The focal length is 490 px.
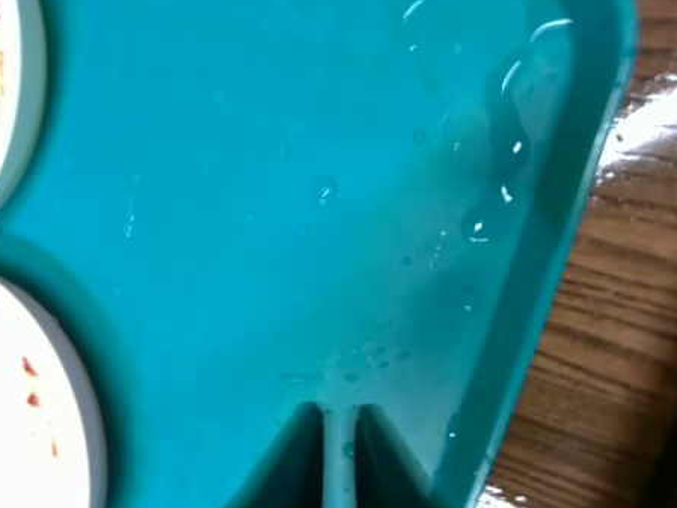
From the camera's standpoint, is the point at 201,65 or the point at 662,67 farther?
the point at 201,65

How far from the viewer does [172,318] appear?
0.207 m

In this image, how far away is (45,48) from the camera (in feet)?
0.701

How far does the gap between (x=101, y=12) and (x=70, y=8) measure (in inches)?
0.69

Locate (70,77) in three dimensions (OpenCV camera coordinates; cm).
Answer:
(-11.8, -7.7, 21.2)

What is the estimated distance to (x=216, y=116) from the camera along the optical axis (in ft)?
0.627

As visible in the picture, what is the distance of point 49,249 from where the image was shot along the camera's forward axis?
22.7 centimetres

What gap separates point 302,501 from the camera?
70 millimetres

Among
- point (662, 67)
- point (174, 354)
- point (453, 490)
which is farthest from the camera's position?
point (174, 354)

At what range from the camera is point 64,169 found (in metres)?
0.219

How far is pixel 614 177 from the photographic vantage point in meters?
0.151

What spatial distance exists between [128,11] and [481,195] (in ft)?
0.526

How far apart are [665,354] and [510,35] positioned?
0.112m

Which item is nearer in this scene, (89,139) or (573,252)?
(573,252)

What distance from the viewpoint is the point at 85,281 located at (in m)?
0.221

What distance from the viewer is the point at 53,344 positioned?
0.703 ft

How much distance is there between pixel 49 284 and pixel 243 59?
140 mm

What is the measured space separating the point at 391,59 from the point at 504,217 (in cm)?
6.6

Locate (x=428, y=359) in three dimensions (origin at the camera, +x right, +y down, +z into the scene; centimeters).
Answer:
(3.2, 3.8, 17.5)

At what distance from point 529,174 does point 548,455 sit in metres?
0.096

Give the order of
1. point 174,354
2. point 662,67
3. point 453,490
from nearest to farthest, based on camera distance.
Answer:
point 662,67, point 453,490, point 174,354

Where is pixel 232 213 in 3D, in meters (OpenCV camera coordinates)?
(-0.042, -0.016, 0.193)

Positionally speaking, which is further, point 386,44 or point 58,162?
point 58,162
